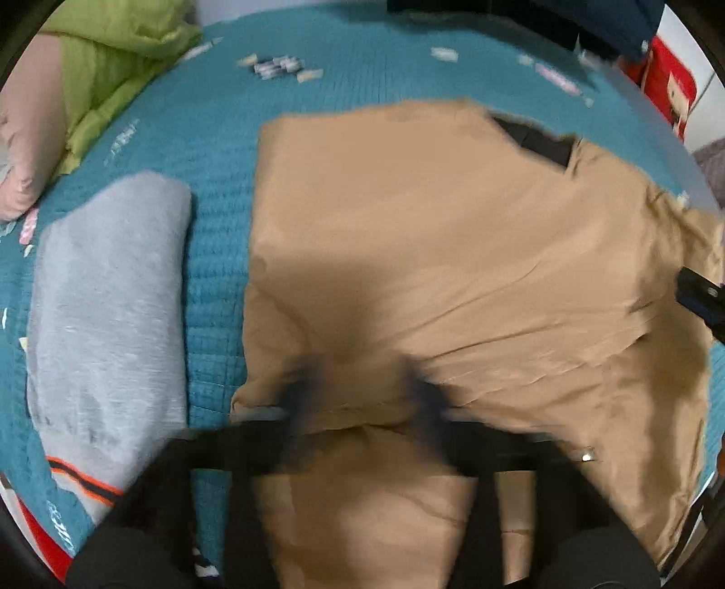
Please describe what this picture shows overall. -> Several pieces of cloth or clothing are laid out on a patterned covering, with a large piece spread across the middle and a folded one to its left. More fabric items sit around the edges. The dark, blurry fingers of a gripper reach in from the bottom of the view.
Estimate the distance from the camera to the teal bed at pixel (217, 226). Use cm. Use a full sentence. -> The camera is 19 cm from the teal bed at pixel (217, 226).
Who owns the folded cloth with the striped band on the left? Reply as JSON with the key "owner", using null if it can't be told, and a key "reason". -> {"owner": null, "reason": "The photo doesn't show who the folded cloth belongs to."}
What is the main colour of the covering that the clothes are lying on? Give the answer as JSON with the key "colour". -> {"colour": "teal"}
